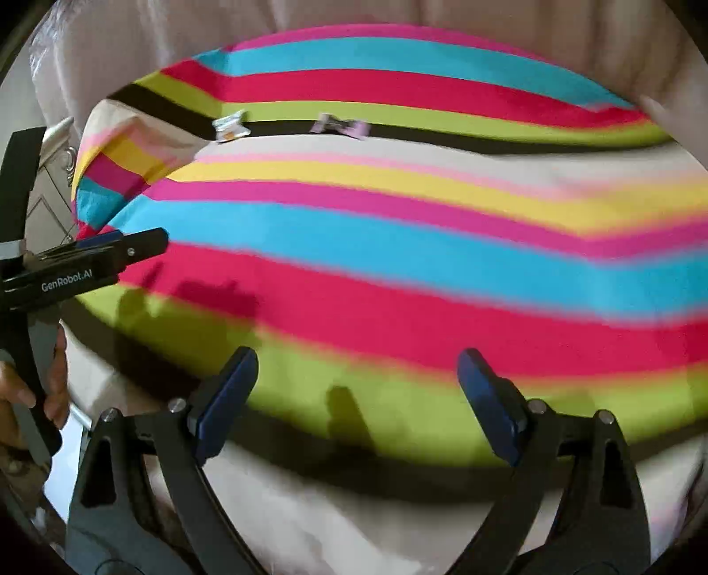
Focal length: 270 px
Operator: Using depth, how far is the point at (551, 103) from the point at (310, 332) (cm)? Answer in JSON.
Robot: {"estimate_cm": 45.8}
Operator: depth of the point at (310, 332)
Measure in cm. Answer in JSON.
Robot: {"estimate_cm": 18.9}
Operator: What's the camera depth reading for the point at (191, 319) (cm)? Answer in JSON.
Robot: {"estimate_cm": 19.5}
